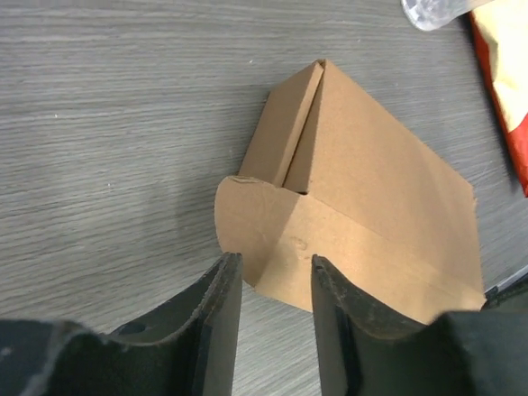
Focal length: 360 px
Suppose the box at x=335, y=182 doesn't move. Would the bottle have to travel farther from the camera or closer to the camera to reach it? closer
Which sideways direction is away from the box at x=335, y=182 for the gripper, left or right? left
Keeping the bottle where it is, which way must the box at x=335, y=182 be moved to reach it, right or left? right
Picture-wise, is the bottle up or down from the box at x=335, y=182? up
